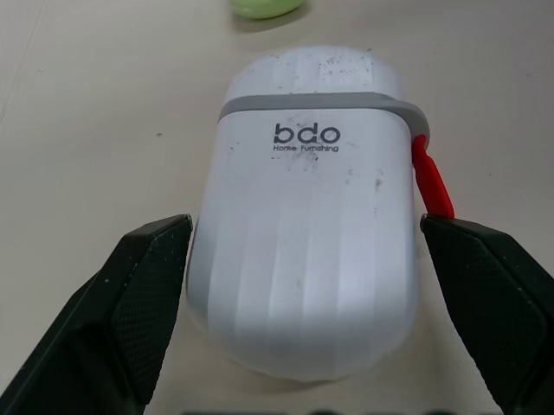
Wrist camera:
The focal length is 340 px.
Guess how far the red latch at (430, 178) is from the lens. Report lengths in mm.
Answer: 114 mm or so.
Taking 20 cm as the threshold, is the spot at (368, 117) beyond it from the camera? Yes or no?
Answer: no
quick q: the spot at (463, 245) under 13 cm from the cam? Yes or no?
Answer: yes
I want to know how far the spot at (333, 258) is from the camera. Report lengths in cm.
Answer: Estimated at 8.5 cm.
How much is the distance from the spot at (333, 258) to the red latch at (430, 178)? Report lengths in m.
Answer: Close to 0.053 m.
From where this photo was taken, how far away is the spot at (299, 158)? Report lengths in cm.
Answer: The camera is 10.2 cm from the spot at (299, 158).
